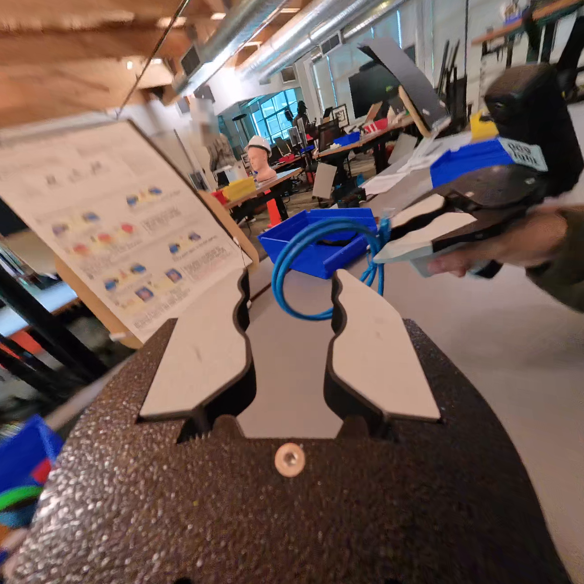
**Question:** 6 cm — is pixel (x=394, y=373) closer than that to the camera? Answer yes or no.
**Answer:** No.

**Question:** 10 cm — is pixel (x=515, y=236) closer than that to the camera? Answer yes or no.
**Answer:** No.

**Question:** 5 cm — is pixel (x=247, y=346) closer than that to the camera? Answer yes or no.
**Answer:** No.

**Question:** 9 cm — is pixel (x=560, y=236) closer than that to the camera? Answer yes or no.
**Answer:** No.

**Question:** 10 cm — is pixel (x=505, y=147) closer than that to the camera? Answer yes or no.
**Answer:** No.

